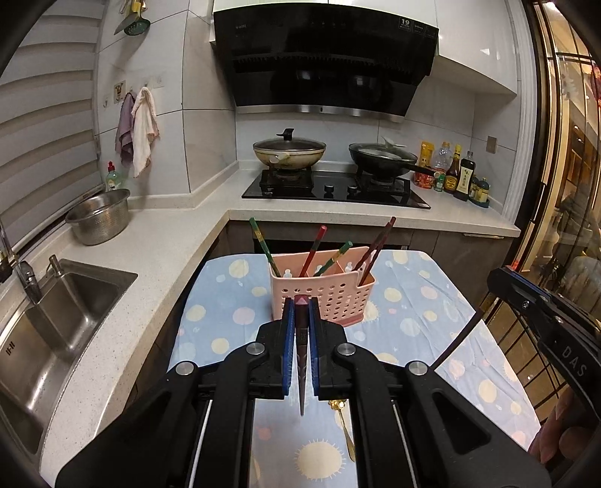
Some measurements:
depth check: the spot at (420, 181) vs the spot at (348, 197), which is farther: the spot at (420, 181)
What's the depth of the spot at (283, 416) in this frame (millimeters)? approx. 273 millimetres
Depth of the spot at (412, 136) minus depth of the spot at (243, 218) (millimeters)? approx. 339 millimetres
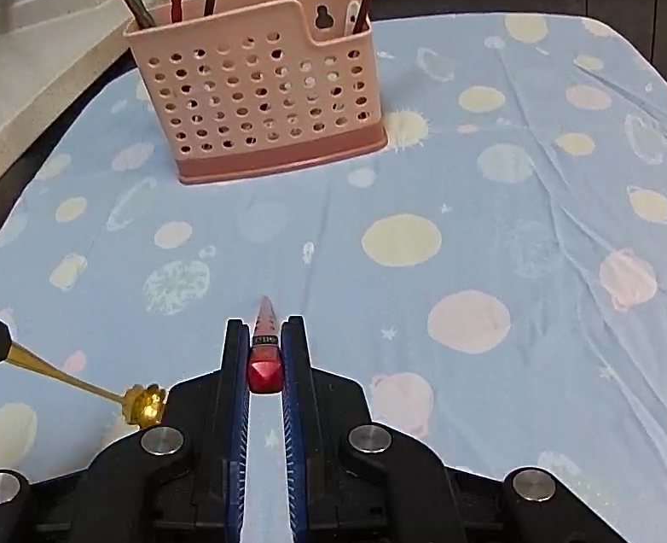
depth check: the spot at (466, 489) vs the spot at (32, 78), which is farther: the spot at (32, 78)
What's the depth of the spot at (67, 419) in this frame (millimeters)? approx. 292 millimetres
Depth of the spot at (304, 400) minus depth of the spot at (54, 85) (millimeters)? approx. -451 millimetres
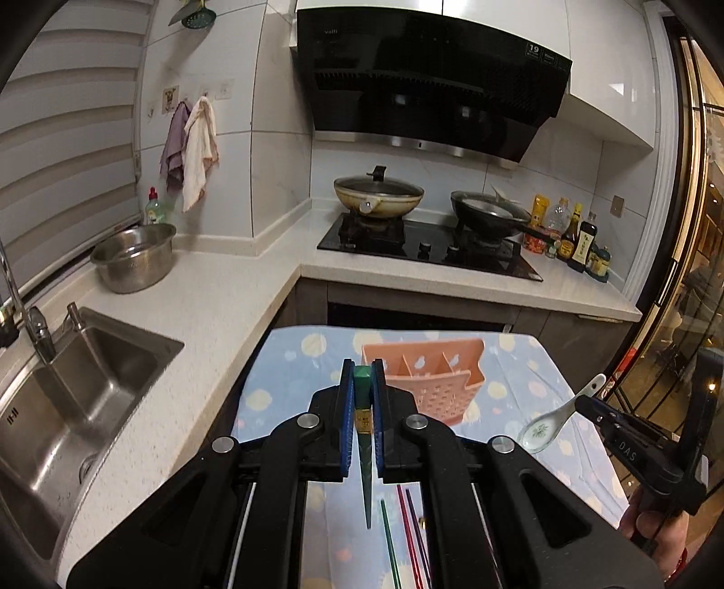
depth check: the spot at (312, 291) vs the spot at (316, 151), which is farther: the spot at (316, 151)
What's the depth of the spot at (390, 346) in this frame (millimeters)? approx. 370 millimetres
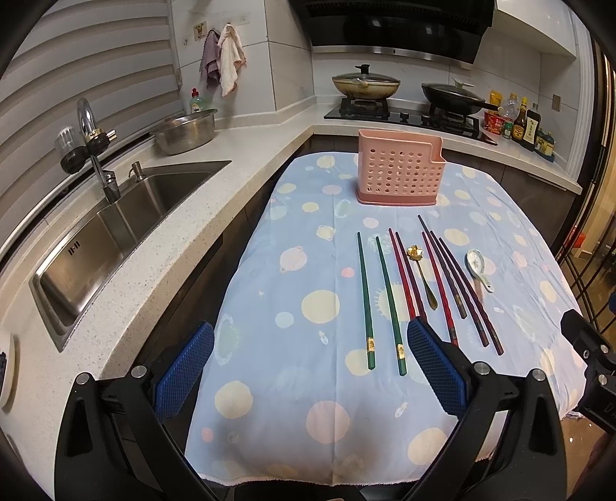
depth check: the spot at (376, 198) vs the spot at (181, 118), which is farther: the spot at (181, 118)
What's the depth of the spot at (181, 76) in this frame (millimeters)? approx. 738 millimetres
